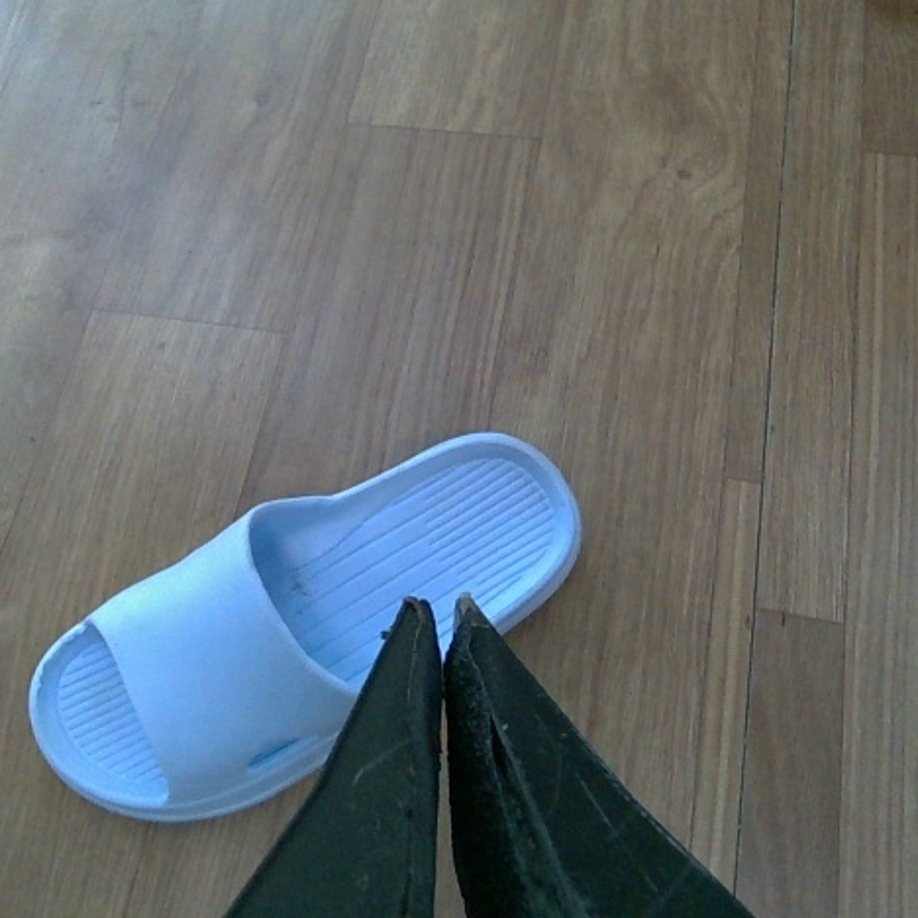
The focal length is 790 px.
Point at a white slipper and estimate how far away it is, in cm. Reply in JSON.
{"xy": [204, 691], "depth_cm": 29.4}
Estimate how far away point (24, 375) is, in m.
0.41
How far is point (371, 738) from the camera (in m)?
0.07
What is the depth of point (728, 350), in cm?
37.3
